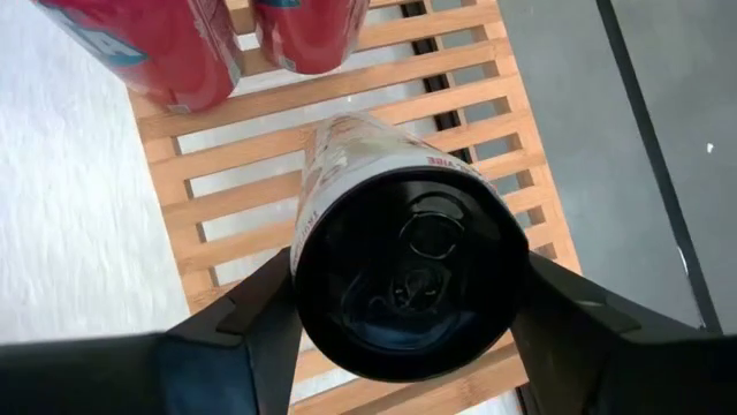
What forward distance along the gripper's pointing direction separates the fingertips from the red can near (x=162, y=40)?
A) 4 cm
B) 6 cm
C) 2 cm
D) 3 cm

B)

From the wrist camera, does the blue label near (x=111, y=50) show up left or right of the gripper?
A) right
B) left

B)

Along the approach vector, what's the offset from the TCP to the blue label near (x=111, y=50)?
A) 8 cm
B) 2 cm
C) 6 cm
D) 4 cm

C)

How do I reposition the tool tip sideways and up or down so it's aimed at the red can near (x=162, y=40)?
A) 9 cm to the right, 7 cm down
B) 9 cm to the right, 7 cm up
C) 9 cm to the left, 7 cm up
D) 9 cm to the left, 7 cm down

C)

Robot, how far up or down in your own frame do you need to shift to line up with the blue label near (x=111, y=50)?
A) 6 cm up
B) 6 cm down

A)

